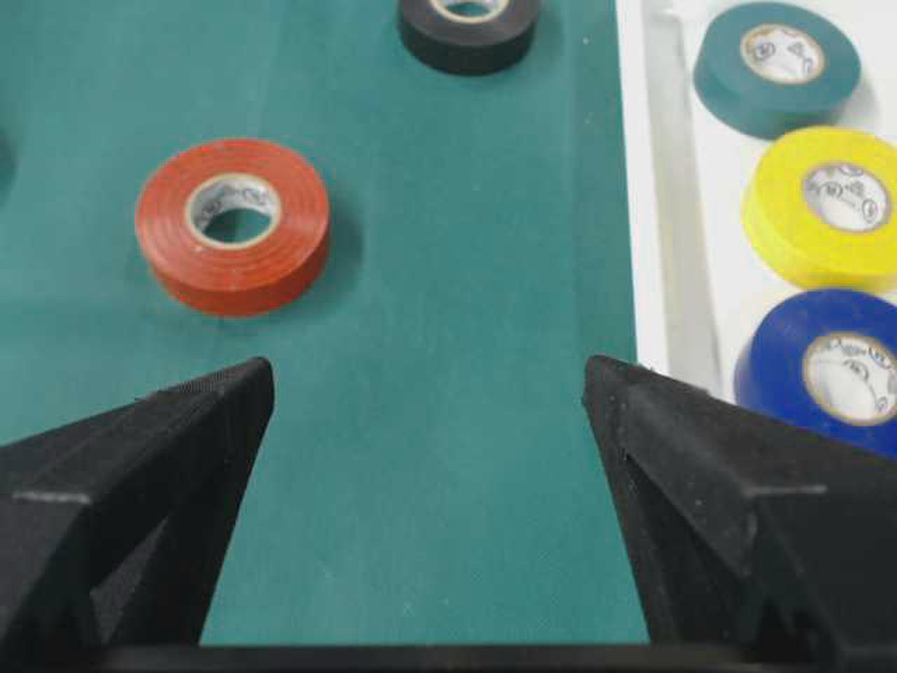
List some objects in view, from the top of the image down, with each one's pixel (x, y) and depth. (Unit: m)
1. black tape roll: [446, 41]; 0.396 m
2. blue tape roll: [767, 70]; 0.410 m
3. yellow tape roll: [819, 206]; 0.374 m
4. red tape roll: [266, 272]; 0.335 m
5. white box: [701, 289]; 0.360 m
6. blue tape roll: [823, 362]; 0.335 m

